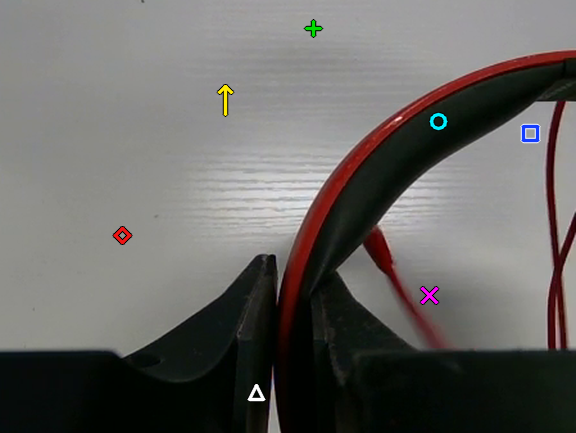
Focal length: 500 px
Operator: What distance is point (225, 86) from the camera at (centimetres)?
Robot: 25.8 cm
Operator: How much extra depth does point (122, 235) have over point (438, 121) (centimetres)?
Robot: 11.4 cm
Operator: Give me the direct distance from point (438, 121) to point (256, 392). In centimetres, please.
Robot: 7.5 cm
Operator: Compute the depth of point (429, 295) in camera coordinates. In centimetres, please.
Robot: 25.8 cm
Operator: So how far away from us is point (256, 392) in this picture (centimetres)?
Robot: 9.8 cm
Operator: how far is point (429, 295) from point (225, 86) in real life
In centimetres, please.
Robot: 15.0 cm
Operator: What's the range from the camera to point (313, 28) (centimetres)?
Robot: 27.5 cm
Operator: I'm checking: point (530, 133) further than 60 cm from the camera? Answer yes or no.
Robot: no
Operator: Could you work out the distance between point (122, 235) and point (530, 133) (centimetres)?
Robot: 23.4 cm
